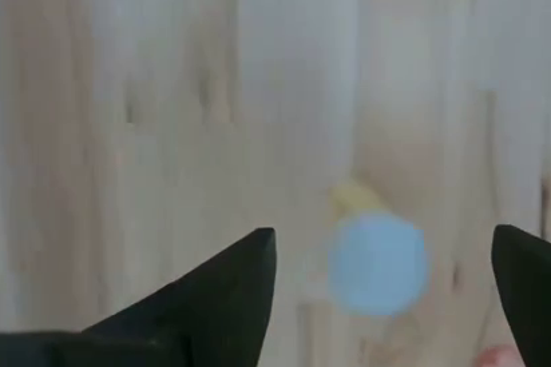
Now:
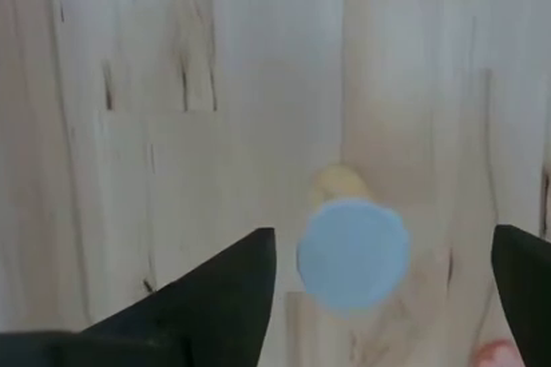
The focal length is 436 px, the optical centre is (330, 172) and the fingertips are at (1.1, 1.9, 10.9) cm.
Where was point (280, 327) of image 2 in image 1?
[294, 334]
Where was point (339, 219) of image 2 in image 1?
[354, 230]
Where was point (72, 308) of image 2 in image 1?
[89, 313]
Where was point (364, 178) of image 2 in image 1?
[376, 191]
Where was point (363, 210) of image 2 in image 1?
[377, 222]
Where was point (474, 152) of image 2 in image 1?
[477, 166]
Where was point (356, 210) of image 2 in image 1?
[371, 222]
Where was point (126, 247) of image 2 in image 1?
[144, 255]
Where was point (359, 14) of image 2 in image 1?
[368, 34]
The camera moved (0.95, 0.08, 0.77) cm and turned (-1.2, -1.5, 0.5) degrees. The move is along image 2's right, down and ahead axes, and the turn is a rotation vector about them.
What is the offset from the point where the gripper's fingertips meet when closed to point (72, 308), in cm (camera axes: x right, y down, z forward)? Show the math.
Same point in image 1: (89, 313)
Lens distortion: small
With the camera's turn undone = (89, 313) rotated by (1.2, 1.5, -0.5) degrees = (106, 303)
Parallax in x = 106 - 72 = 34 px
Pixels from centre = 106 - 330 = -224 px
Depth = (focal length × move right - pixels from centre × move ahead) / parallax = (436 × 0.95 - (-224) × 0.77) / 34 = (414.2 - (-172.48)) / 34 = 586.68 / 34 = 17.3 cm
Right of the camera = (x - centre x) × depth / focal length = (72 - 330) × 17.3 / 436 = -10.2 cm
Down from the camera = (y - centre y) × depth / focal length = (308 - 172) × 17.3 / 436 = 5.4 cm
From the fingertips = (right, down, depth) - fingertips = (-10.2, 5.4, 17.3) - (1.1, 1.9, 10.9) = (-11.3, 3.5, 6.4) cm
Between the fingers? no
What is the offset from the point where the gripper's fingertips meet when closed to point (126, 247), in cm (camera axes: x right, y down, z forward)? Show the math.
Same point in image 1: (144, 255)
Lens distortion: small
With the camera's turn undone = (144, 255) rotated by (1.2, 1.5, -0.5) degrees = (159, 246)
Parallax in x = 159 - 126 = 33 px
Pixels from centre = 159 - 330 = -171 px
Depth = (focal length × move right - pixels from centre × move ahead) / parallax = (436 × 0.95 - (-171) × 0.77) / 33 = (414.2 - (-131.67)) / 33 = 545.87 / 33 = 16.5 cm
Right of the camera = (x - centre x) × depth / focal length = (126 - 330) × 16.5 / 436 = -7.7 cm
Down from the camera = (y - centre y) × depth / focal length = (247 - 172) × 16.5 / 436 = 2.8 cm
From the fingertips = (right, down, depth) - fingertips = (-7.7, 2.8, 16.5) - (1.1, 1.9, 10.9) = (-8.8, 0.9, 5.6) cm
Between the fingers? no
